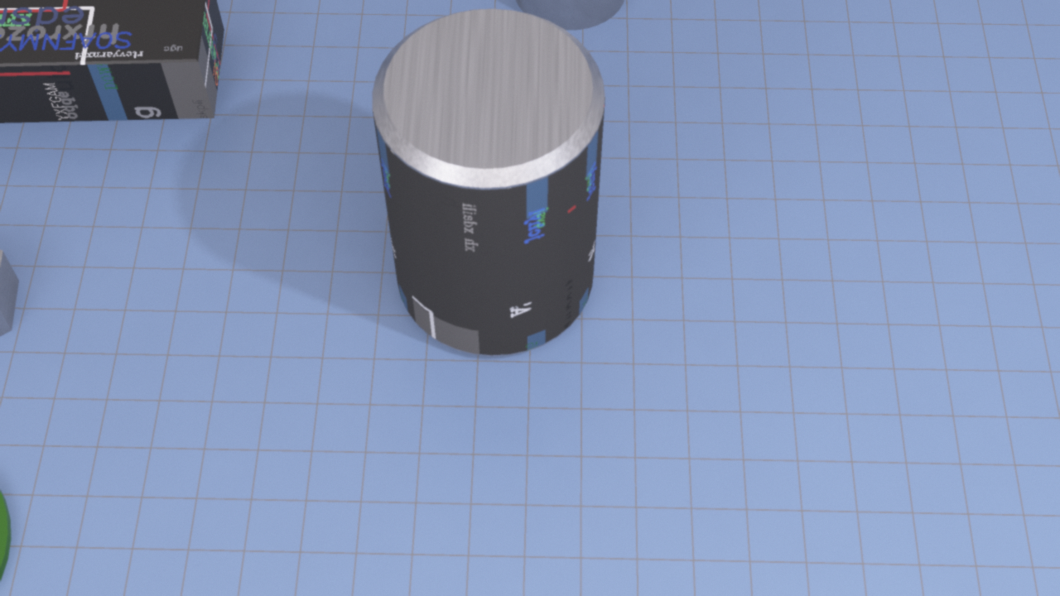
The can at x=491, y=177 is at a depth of 17.3 in.
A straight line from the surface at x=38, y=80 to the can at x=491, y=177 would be 9.0 in long.
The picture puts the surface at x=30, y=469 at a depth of 19.9 in.
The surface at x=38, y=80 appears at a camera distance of 22.3 in.
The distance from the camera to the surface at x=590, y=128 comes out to 17.7 in.
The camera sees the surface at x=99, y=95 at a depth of 22.7 in.
